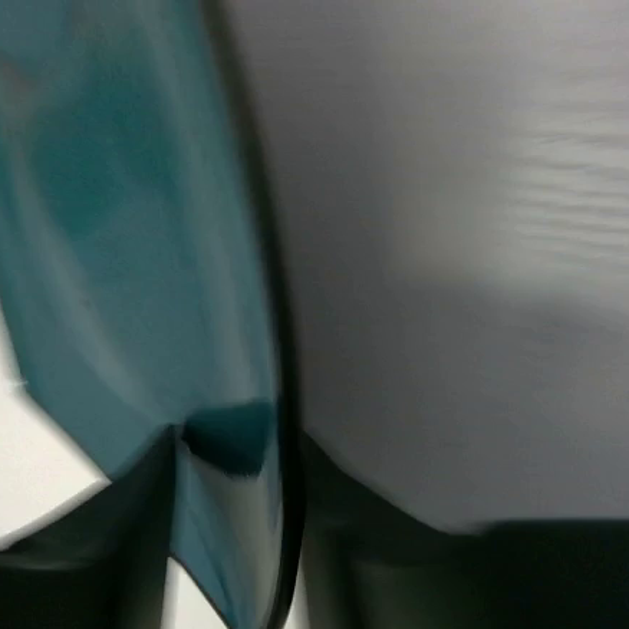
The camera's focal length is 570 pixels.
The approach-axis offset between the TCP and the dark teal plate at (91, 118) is 54 millimetres.
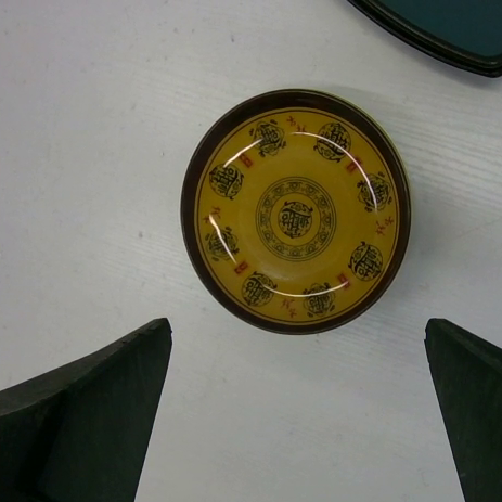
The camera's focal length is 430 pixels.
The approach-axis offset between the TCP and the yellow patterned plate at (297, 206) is 122 millimetres.
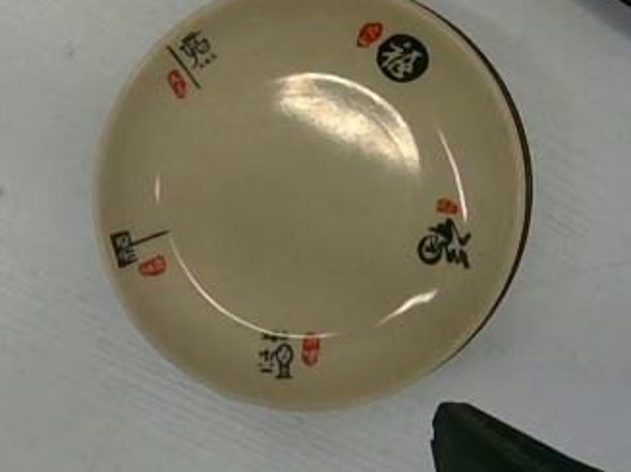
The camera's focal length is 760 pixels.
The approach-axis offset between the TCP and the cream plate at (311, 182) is 134 millimetres.
